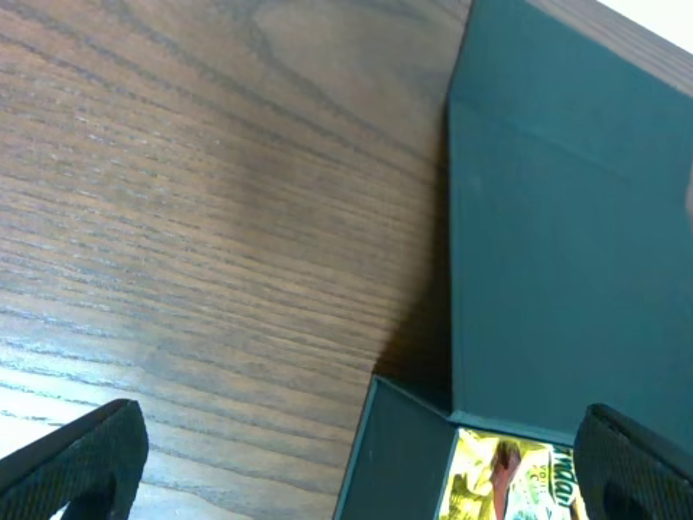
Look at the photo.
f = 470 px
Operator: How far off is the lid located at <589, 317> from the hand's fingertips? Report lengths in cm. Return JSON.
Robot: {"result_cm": 18.5}
